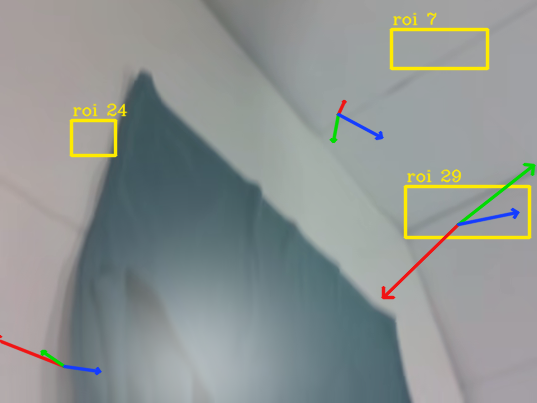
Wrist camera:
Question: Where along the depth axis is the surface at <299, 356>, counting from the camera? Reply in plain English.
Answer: Estimated at 481 millimeters.

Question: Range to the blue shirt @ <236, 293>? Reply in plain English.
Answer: It's 438 millimeters away.

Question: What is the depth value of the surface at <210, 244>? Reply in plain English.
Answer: It's roughly 448 millimeters from the lens.

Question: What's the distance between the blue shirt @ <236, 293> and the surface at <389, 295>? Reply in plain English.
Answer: Close to 476 millimeters.

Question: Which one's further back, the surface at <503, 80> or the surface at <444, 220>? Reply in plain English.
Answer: That would be the surface at <444, 220>.

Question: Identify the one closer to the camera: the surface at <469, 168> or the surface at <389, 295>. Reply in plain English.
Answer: the surface at <389, 295>

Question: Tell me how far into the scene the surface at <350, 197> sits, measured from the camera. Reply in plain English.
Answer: That's 951 millimeters.

